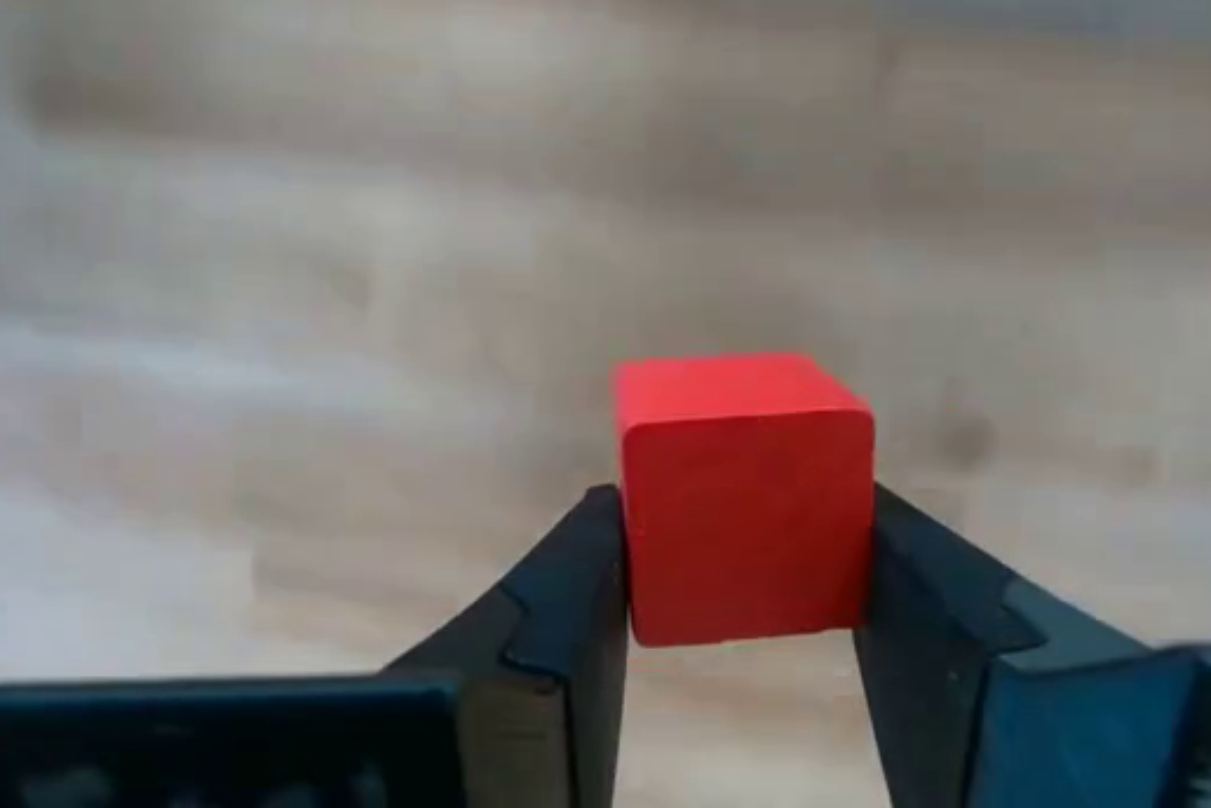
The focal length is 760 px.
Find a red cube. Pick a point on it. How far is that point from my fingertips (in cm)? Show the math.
Where the fingertips would meet: at (733, 519), depth ≈ 10.9 cm
Red cube: at (747, 431), depth ≈ 8.4 cm
Ahead = object depth - fingertip depth = 8.4 - 10.9 = -2.5 cm
Right of the fingertips ≈ -0.1 cm
Down from the fingertips ≈ -1.4 cm
Total distance = √(ahead² + right² + down²) = √((-2.5)² + (-0.1)² + (-1.4)²) = 2.9 cm
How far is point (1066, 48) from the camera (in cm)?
17.5
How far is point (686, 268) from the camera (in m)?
0.182
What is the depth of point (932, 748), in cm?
7.2
